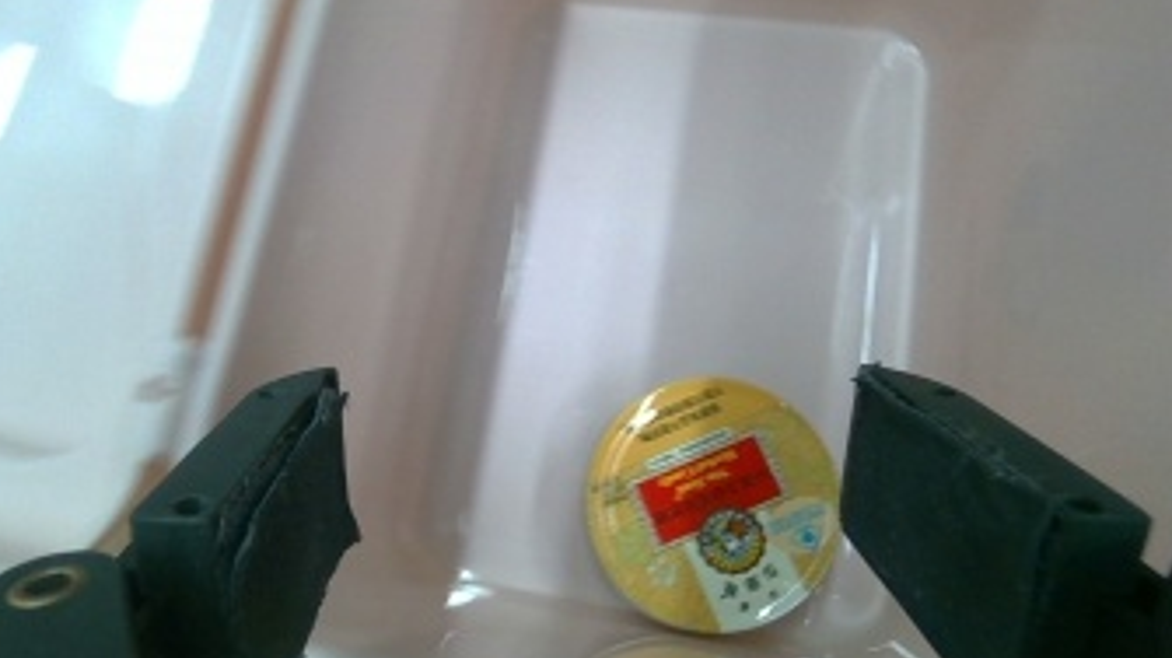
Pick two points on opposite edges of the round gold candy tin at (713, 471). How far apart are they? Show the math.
True size ≈ 7.2 cm
Edge pixels: (713, 379), (713, 631)
Apparent size = 631 − 379 = 252 px
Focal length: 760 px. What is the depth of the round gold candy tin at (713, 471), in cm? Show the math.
Depth = focal length × true size ÷ apparent size = 760 × 7.2 ÷ 252 = 21.7 cm
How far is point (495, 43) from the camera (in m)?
0.27
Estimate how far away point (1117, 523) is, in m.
0.07
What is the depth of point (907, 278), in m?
0.25
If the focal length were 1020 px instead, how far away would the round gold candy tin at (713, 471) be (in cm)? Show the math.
Depth = focal length × true size ÷ apparent size = 1020 × 7.2 ÷ 252 = 29.1 cm
